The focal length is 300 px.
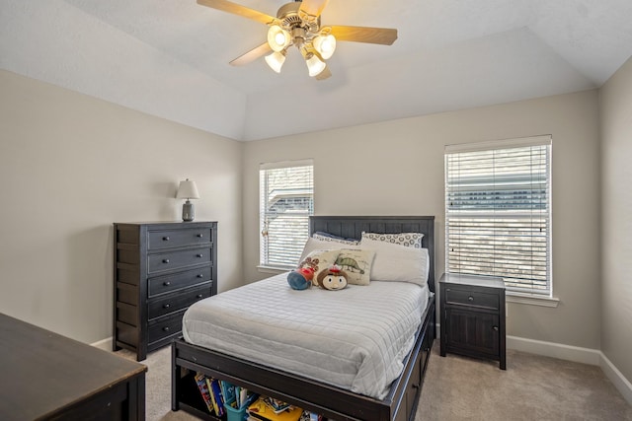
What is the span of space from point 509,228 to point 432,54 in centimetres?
185

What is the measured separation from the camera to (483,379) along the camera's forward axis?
243cm

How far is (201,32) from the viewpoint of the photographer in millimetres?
2531

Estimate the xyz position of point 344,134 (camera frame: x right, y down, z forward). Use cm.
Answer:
(36, -97, 383)

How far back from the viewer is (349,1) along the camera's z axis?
2.17 meters

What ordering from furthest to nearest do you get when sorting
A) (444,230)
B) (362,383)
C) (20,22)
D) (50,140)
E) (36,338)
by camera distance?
(444,230) → (50,140) → (20,22) → (362,383) → (36,338)

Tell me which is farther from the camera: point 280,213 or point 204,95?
point 280,213

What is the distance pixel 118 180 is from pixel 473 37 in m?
3.57

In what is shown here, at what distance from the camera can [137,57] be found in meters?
2.73

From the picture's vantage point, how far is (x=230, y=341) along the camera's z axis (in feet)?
6.10

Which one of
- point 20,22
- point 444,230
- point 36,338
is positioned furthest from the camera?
point 444,230

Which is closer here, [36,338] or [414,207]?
[36,338]

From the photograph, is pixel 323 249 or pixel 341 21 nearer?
pixel 341 21

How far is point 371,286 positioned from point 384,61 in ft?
7.18

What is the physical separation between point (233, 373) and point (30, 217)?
2.12 metres

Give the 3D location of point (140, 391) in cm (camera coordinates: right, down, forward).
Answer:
(-55, 57, 93)

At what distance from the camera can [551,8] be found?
2090mm

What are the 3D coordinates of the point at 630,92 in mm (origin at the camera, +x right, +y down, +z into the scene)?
(2216, -835, 2113)

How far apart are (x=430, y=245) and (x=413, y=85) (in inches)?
66.2

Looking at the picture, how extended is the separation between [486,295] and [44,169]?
392 centimetres

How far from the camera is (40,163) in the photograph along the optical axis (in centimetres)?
248

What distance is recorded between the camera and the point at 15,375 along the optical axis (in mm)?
855

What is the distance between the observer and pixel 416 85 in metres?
3.08
